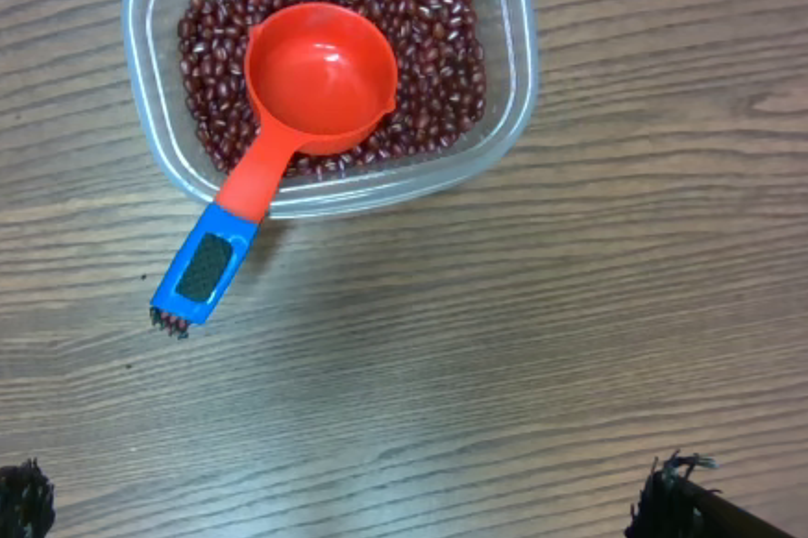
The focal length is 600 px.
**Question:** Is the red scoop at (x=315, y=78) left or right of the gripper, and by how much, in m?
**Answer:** Left: 0.016 m

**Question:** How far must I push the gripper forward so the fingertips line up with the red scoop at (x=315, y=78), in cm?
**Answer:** 20.8 cm

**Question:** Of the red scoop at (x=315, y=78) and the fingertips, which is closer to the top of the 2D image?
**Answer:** The red scoop at (x=315, y=78)

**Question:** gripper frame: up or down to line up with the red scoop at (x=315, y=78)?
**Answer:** Up

